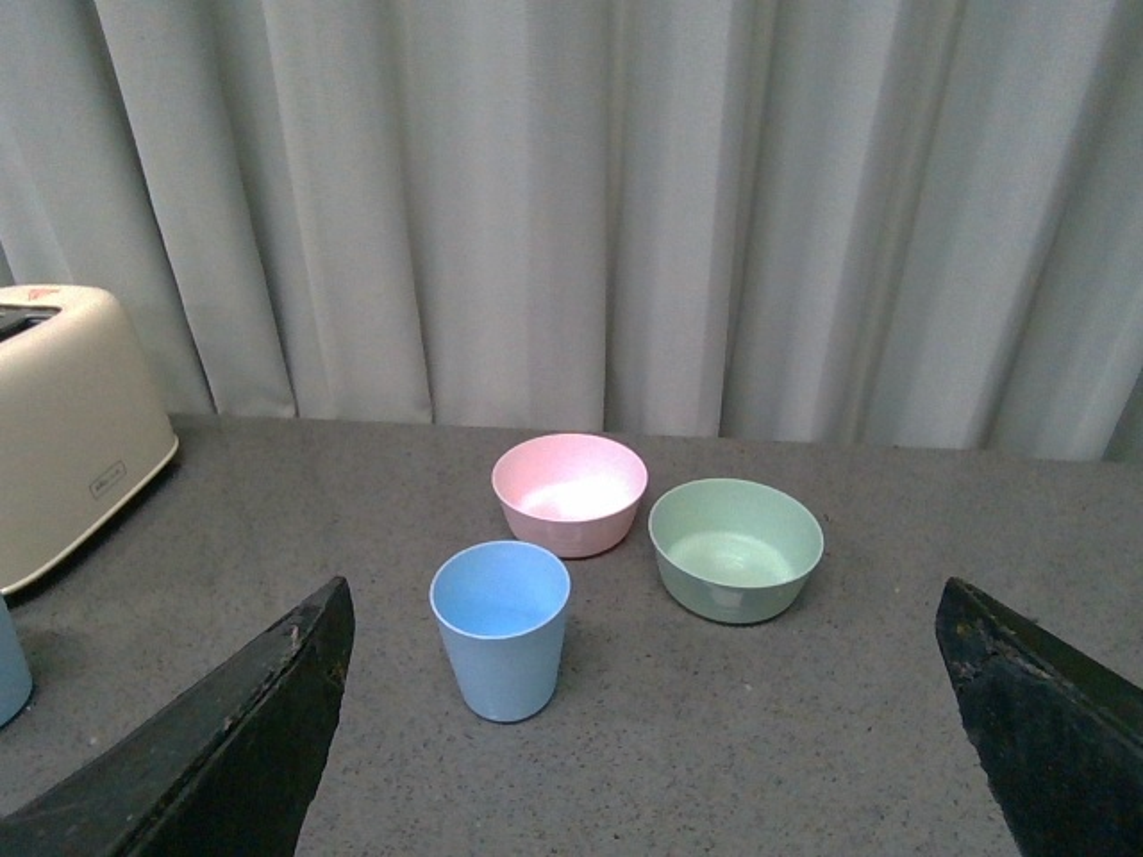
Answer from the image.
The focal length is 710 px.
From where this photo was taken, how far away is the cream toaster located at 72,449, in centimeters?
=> Around 52.5 centimeters.
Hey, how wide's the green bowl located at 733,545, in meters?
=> 0.115 meters
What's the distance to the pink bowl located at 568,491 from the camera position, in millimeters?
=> Somewhere near 600 millimeters.
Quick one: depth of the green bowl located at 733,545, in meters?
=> Roughly 0.537 meters from the viewpoint.
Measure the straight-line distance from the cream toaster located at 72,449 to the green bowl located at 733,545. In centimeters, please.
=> It comes to 50.0 centimeters.
